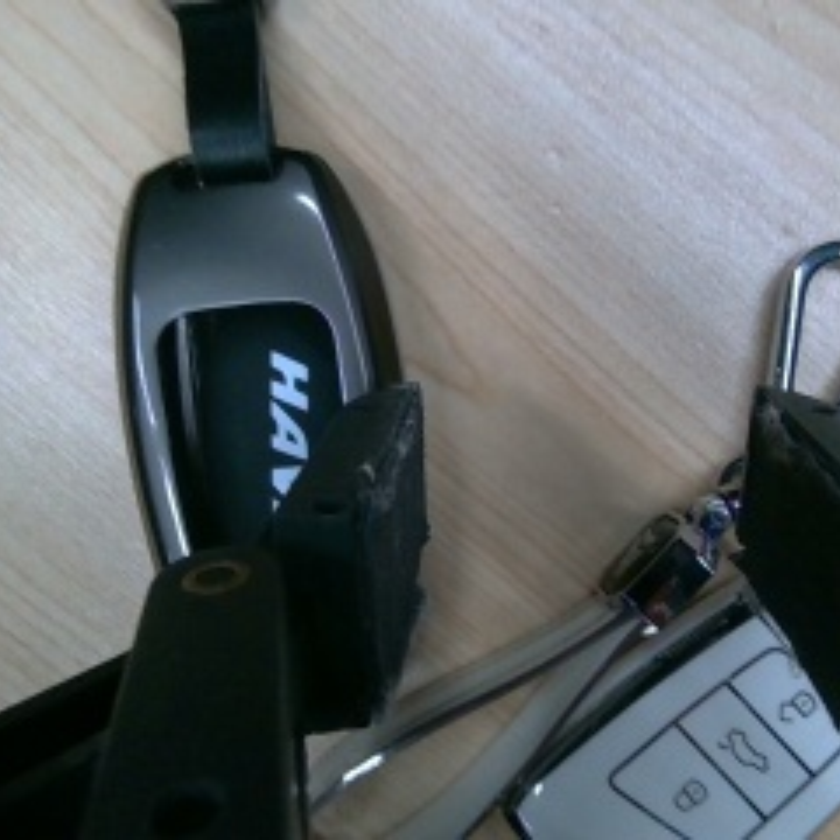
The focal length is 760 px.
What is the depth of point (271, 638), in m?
0.061
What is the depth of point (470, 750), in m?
0.130
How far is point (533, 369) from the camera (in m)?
0.129
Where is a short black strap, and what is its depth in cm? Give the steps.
Position in the image: (229, 113)
Endpoints: (188, 95), (265, 88)
Span in the image = √((265 − 188)² + (95 − 88)²) = 77 px
Actual span ≈ 1.1 cm
Depth = focal length × actual span ÷ span in the image = 760 × 1.1 ÷ 77 = 10.9 cm
